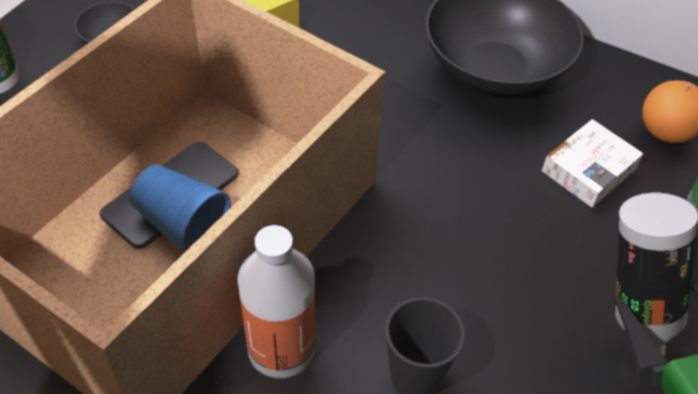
What's the range from the camera to the bottle at pixel (656, 262)? A rough figure will do.
=> Estimated at 716 millimeters.
depth of the box at pixel (592, 162)
A rough figure will do.
=> 949 millimeters or so.
What distance is there between the box at pixel (592, 162) and point (169, 73)? A rough figure will do.
=> Around 493 millimeters, point to point.
Which is further into the scene, point (369, 321) or point (545, 153)?
=> Point (545, 153) sits farther back.
how far is it the bottle at pixel (656, 262) to point (133, 198)
A rough figure will do.
=> Looks like 514 millimeters.
how far past point (256, 269) is point (237, 75), depth-wise
A rough figure will do.
=> By about 273 millimeters.
In this picture, how far from the camera is point (608, 184)? A rough figure will do.
=> 931 millimeters, roughly.
How far does point (133, 198) lie from the point of view of this shot? A rough figure will do.
=> 870 millimeters, roughly.
